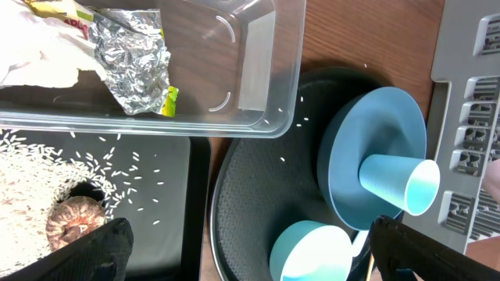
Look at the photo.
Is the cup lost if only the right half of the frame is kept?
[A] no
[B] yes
A
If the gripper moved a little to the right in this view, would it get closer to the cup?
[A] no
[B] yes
B
